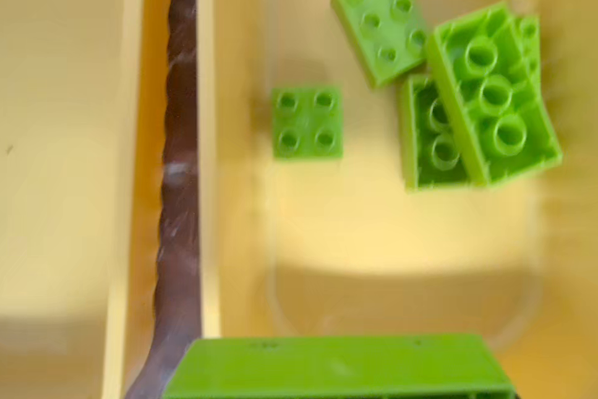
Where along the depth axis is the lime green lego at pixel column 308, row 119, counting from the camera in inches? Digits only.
7.4
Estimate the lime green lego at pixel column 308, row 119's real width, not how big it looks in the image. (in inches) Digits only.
1.2
